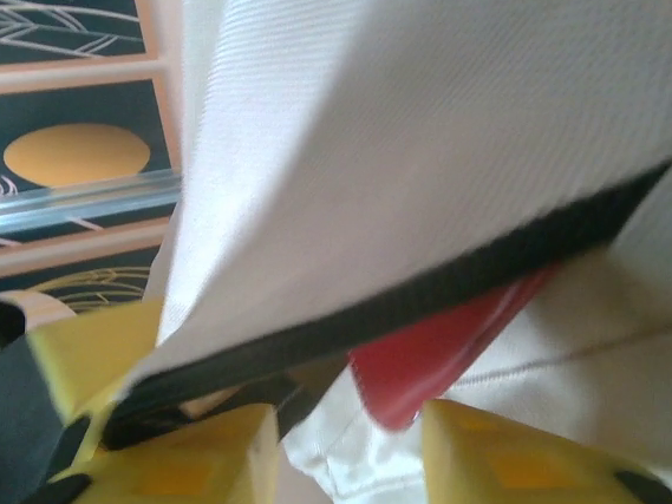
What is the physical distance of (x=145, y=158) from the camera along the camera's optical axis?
0.693 metres

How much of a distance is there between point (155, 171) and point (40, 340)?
0.665 meters

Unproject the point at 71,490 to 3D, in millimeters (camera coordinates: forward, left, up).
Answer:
(60, 35, -31)

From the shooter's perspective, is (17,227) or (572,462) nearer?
(572,462)

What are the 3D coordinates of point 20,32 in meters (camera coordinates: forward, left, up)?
(0.442, 0.300, 0.209)

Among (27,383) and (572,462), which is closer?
(572,462)

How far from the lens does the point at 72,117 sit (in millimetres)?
568

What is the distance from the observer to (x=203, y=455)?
7.0cm

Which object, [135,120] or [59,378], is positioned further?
[135,120]

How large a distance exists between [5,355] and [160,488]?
9.0 centimetres

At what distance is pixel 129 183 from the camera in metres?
0.728

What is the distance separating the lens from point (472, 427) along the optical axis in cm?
7.6

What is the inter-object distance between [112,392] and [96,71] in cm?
50.7

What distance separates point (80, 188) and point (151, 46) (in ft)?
1.004

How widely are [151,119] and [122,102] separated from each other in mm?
50

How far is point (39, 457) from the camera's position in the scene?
0.105 meters

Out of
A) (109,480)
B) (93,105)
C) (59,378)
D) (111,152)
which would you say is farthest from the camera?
(111,152)

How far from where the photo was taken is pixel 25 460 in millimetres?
107

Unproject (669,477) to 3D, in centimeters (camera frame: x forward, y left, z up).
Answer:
(7.7, -5.6, -3.8)

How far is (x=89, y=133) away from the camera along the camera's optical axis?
1.989ft

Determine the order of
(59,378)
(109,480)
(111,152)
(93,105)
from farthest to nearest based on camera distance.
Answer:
(111,152)
(93,105)
(59,378)
(109,480)

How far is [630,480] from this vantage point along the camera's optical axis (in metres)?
0.060
